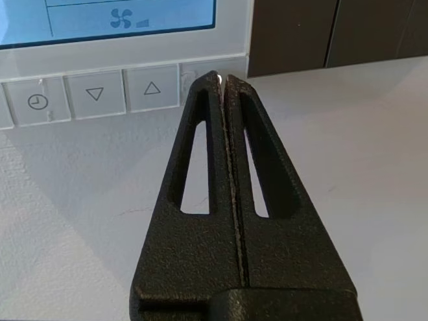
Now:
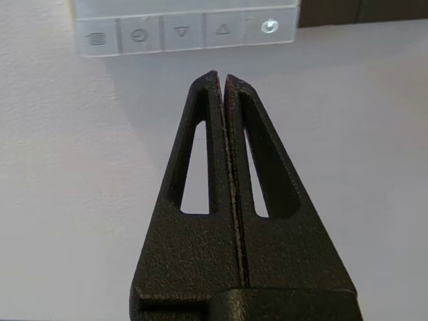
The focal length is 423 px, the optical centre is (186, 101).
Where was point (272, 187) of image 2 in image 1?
on the gripper
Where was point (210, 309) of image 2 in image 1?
on the gripper
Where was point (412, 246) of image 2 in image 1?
[395, 300]
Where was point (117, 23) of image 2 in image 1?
[3, 88]
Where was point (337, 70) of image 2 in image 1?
[304, 121]
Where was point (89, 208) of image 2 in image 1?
[7, 299]
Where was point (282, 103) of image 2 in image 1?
hidden
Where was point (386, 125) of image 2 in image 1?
[364, 178]
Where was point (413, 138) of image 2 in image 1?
[394, 189]
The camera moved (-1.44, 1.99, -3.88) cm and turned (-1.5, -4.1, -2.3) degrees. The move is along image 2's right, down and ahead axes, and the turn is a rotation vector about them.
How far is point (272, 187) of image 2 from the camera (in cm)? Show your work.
In image 1: it moves with the camera, so can't triangulate
Depth by eye: about 9.7 cm
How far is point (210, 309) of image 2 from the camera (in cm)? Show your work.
In image 1: it moves with the camera, so can't triangulate
Depth by eye: about 6.4 cm
